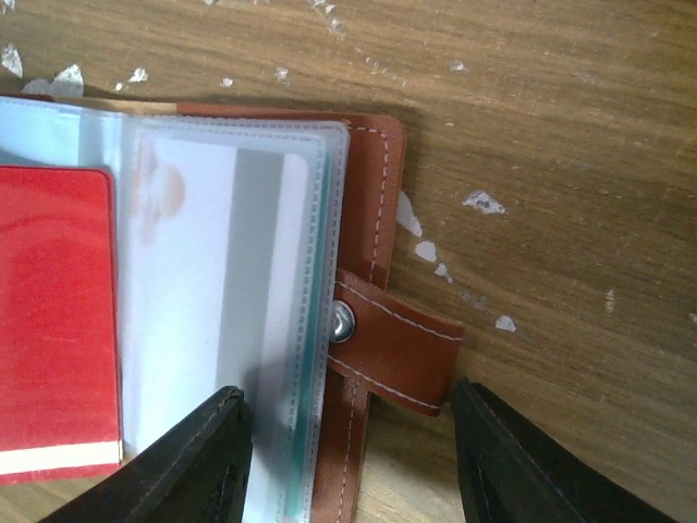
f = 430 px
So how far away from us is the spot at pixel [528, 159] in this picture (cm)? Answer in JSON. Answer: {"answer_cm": 8.8}
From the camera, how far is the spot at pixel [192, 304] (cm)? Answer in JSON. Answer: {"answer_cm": 10.0}
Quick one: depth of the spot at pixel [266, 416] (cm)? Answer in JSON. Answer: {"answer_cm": 9.5}
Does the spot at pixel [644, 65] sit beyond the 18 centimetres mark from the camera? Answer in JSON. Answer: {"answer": false}
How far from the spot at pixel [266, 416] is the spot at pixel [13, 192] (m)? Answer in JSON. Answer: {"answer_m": 0.082}
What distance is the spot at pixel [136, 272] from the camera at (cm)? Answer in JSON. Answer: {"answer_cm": 10.6}
